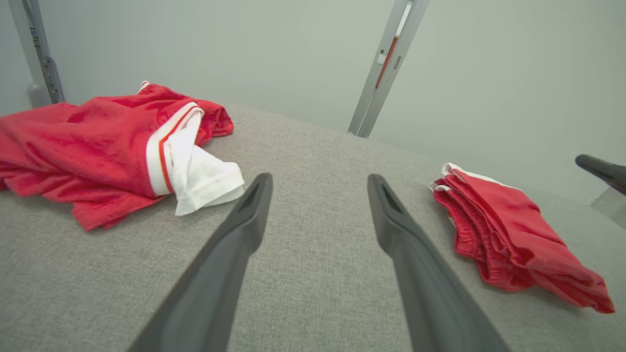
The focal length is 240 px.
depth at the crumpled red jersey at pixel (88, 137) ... 7.5 in
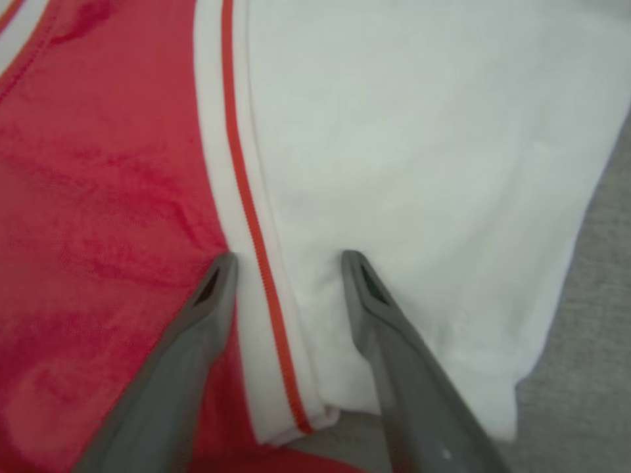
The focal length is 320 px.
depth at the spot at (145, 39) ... 4.8 in
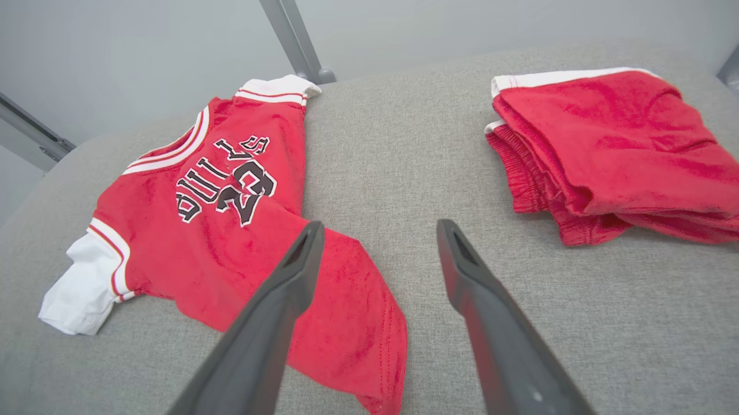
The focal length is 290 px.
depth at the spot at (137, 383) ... 9.2 in
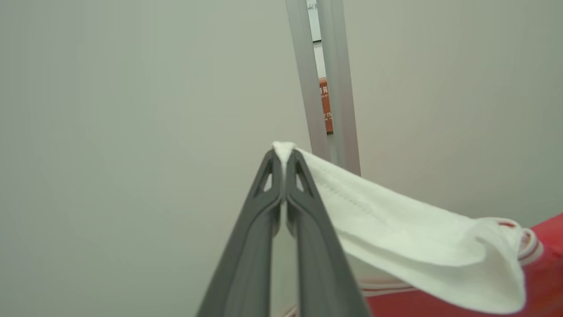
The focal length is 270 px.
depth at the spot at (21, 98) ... 13.9 in
